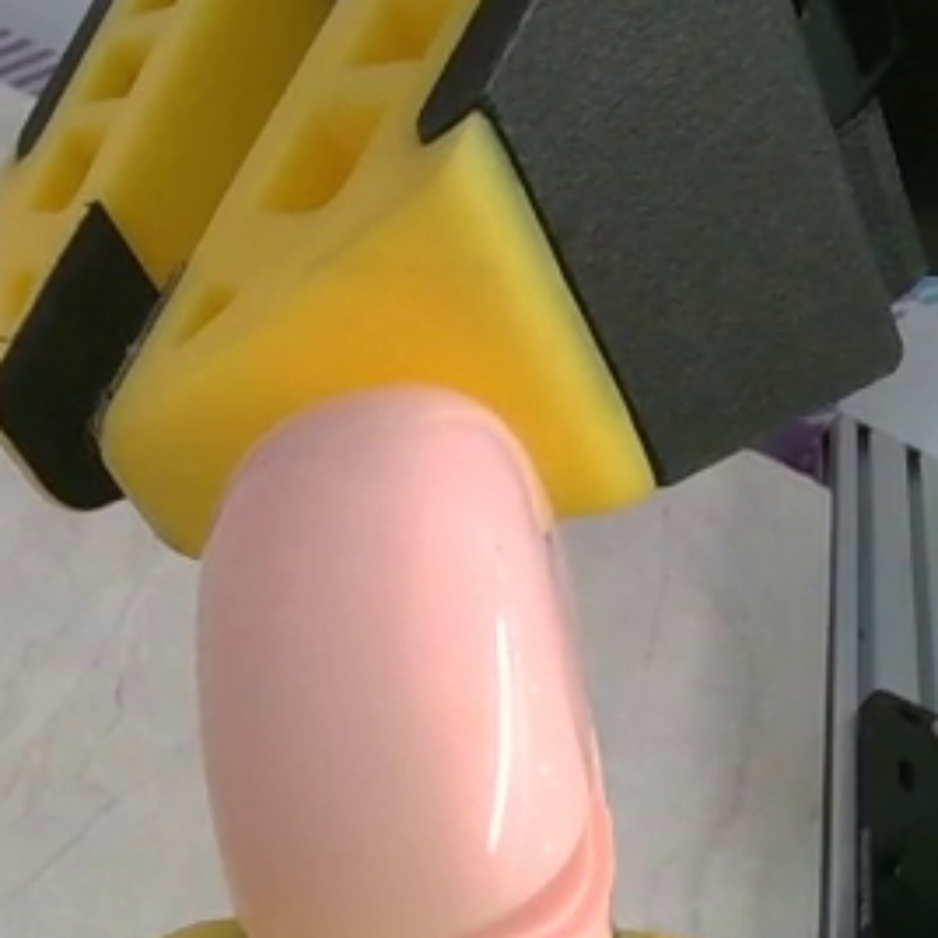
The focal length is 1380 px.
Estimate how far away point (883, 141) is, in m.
0.133
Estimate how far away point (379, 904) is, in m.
0.066
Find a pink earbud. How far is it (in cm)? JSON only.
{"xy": [404, 789], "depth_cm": 6.6}
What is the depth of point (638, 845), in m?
0.463
